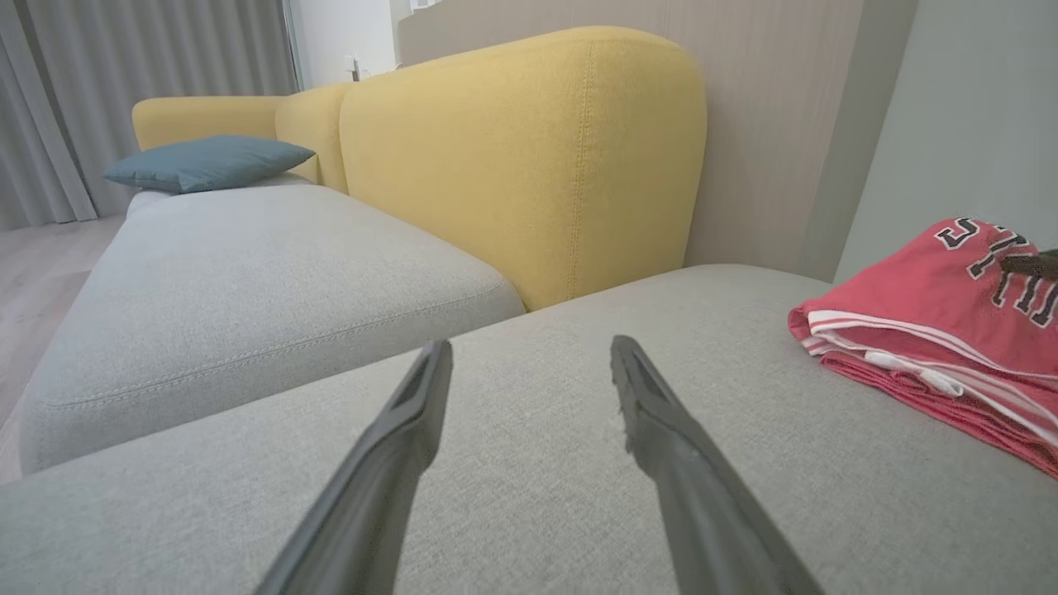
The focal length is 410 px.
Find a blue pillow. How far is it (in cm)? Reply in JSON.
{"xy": [221, 162], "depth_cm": 123.8}
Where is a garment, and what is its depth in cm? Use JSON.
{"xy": [935, 327], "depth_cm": 26.0}
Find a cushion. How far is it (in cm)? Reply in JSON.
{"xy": [912, 513], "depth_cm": 19.0}
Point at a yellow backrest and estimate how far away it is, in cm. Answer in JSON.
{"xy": [523, 143], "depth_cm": 58.3}
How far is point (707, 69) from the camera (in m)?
0.651
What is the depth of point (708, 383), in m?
0.282
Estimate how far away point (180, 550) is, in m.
0.169
